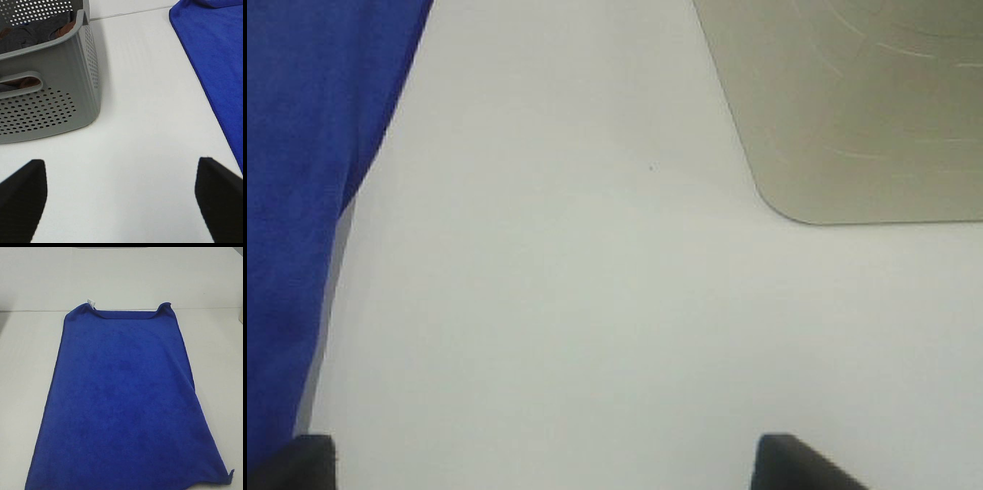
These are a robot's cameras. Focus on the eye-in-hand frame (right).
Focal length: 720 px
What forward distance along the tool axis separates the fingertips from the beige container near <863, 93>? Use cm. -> Approximately 26.1 cm
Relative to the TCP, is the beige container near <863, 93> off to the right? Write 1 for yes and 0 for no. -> 1
